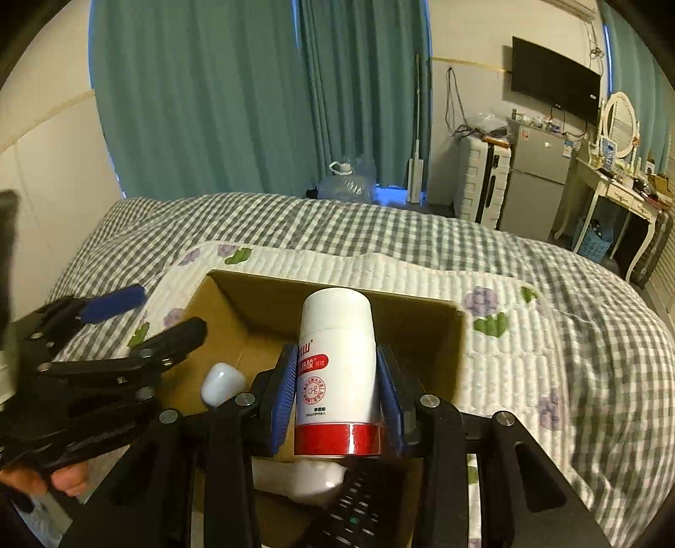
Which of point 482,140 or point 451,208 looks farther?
point 451,208

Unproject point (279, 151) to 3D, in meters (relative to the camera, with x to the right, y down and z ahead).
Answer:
(-0.381, -0.863, 1.515)

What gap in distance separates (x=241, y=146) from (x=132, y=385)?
143.4 cm

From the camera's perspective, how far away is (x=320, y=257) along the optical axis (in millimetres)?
363

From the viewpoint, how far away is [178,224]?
17.54 inches

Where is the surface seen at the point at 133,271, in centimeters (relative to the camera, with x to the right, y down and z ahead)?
(-35.4, -2.1, 34.9)

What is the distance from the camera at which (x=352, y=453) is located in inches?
3.10

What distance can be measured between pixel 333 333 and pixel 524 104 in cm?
202.4

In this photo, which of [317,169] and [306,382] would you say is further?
[317,169]

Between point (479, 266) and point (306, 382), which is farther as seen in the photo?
point (479, 266)

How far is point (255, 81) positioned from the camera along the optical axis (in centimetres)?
110.5

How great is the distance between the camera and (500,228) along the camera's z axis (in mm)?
1448

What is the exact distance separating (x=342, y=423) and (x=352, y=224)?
14.15 inches

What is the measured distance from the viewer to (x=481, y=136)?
3.922 feet

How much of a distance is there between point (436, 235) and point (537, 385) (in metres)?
0.26

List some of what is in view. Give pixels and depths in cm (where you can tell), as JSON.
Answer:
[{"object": "open cardboard box", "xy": [422, 312], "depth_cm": 18.3}, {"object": "black remote", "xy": [354, 514]}, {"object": "white capsule-shaped case", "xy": [222, 382], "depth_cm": 22.2}, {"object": "red label", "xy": [310, 364], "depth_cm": 10.1}]

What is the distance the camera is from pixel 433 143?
1626 millimetres

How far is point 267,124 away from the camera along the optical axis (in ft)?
4.38
